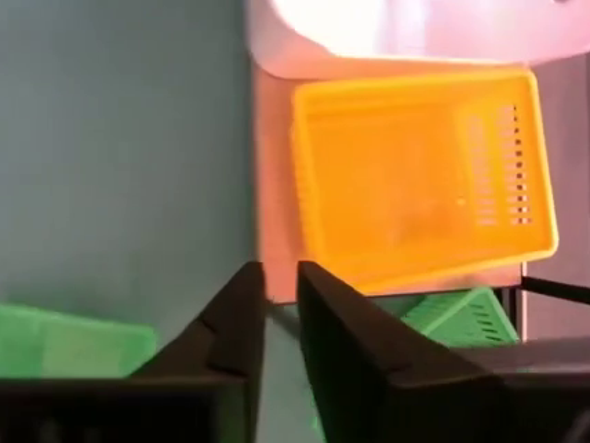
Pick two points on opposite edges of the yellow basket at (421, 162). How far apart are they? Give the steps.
Actual size ≈ 12.4 cm
Edge pixels: (408, 78), (436, 277)
Size in the image = √((436 - 408)² + (277 - 78)²) = 201 px
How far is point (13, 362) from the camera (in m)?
0.289
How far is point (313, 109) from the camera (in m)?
0.288
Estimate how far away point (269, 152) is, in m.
0.287
